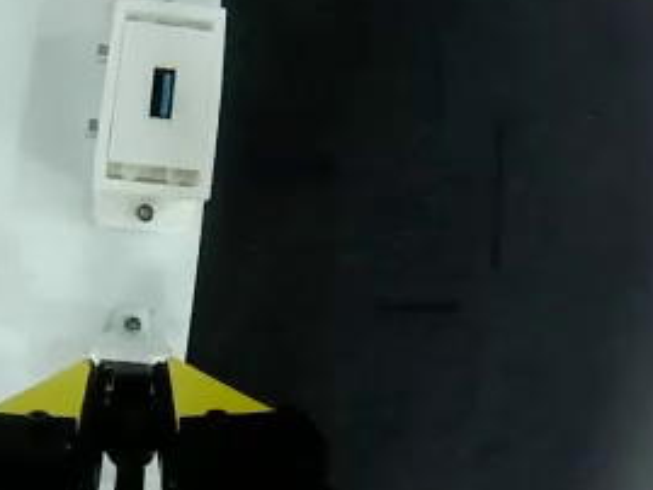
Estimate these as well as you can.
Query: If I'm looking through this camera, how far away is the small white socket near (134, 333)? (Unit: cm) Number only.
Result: 13.2
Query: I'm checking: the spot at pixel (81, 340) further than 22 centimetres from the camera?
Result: no
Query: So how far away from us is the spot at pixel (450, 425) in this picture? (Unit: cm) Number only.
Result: 19.5
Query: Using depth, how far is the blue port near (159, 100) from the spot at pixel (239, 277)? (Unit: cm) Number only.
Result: 6.2
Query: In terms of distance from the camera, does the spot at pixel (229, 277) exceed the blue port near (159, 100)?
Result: yes
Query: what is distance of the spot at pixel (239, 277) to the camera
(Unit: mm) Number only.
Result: 154
